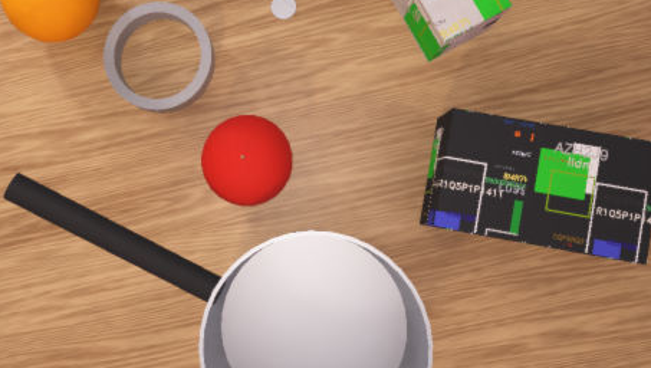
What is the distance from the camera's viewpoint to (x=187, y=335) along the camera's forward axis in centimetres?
60.7

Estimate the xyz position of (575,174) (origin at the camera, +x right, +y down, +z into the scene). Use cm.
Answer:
(18.9, -0.7, 55.2)

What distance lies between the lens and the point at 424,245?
0.615m

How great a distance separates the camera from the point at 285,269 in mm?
607

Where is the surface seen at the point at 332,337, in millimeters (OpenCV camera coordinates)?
(5, 131, 607)

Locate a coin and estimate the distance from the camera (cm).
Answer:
(283, 6), 61.7 cm

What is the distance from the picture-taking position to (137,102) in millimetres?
588

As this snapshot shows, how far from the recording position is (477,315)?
2.017 ft

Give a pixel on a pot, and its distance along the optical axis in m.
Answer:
[288, 334], 0.606 m

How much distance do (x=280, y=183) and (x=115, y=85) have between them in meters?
0.169

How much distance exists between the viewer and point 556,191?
0.552 meters

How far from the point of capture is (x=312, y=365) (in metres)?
0.605

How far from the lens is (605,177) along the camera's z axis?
21.77 inches
